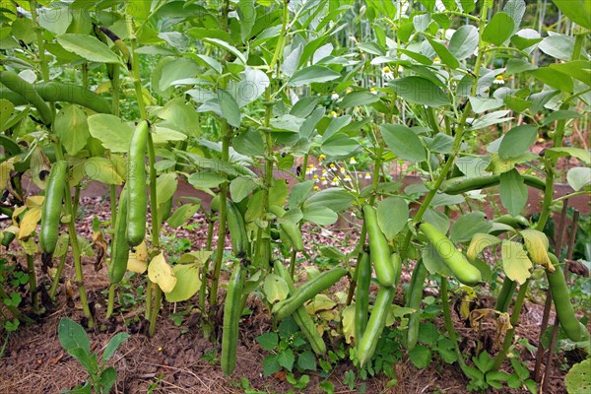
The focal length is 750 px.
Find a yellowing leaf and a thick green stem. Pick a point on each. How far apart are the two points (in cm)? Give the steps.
Yellowing leaf: at (515, 261), depth ≈ 109.8 cm
Thick green stem: at (545, 209), depth ≈ 114.9 cm
Gap across the image ≈ 9.6 cm
Depth gap = 114.9 - 109.8 = 5.1 cm
Total distance = √(gap across the image² + depth gap²) = √(9.6² + 5.1²) = 10.9 cm
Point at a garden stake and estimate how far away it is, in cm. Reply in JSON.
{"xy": [550, 296], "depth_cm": 120.9}
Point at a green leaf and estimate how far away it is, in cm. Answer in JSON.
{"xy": [88, 47], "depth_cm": 108.1}
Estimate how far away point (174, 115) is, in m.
1.16
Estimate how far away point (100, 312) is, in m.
1.40
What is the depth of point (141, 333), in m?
1.34
